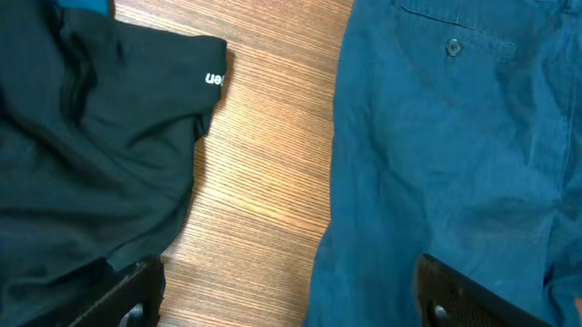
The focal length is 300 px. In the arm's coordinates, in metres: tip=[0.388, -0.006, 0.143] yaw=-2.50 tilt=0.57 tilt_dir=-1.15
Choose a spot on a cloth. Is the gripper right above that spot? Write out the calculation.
Cloth: at (451, 71)
Spot straight below the gripper: (264, 220)
Offset right in the picture ≈ 0.166 m
Offset up in the picture ≈ 0.136 m
Picture right, in the arm's axes = (cos(yaw), sin(yaw)) = (cos(-2.50), sin(-2.50)) = (-0.801, -0.598)
Picture up, in the arm's axes = (-sin(yaw), cos(yaw)) = (0.598, -0.801)
Move = offset right · picture right + offset up · picture up = 0.166 · (-0.801, -0.598) + 0.136 · (0.598, -0.801) = (-0.052, -0.208) m
Goal = tip + move = (0.388, -0.006) + (-0.052, -0.208) = (0.336, -0.214) m
Distance to move = √((-0.052)² + (-0.208)²) = 0.214 m
Lined up (within 0.02 m)? 0.214 ≥ 0.02, so no
